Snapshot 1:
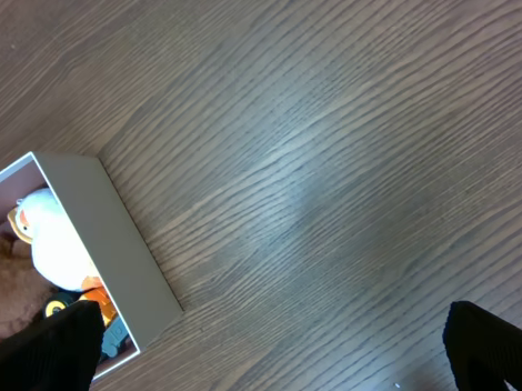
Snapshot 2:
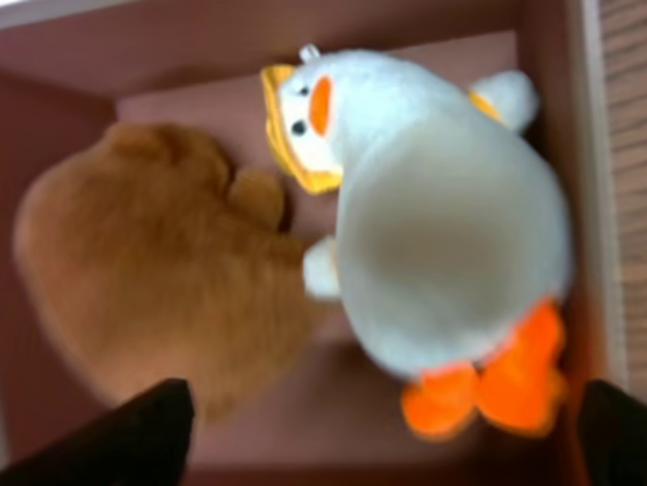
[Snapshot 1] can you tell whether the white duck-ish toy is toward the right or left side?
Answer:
left
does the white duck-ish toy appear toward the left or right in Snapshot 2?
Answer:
right
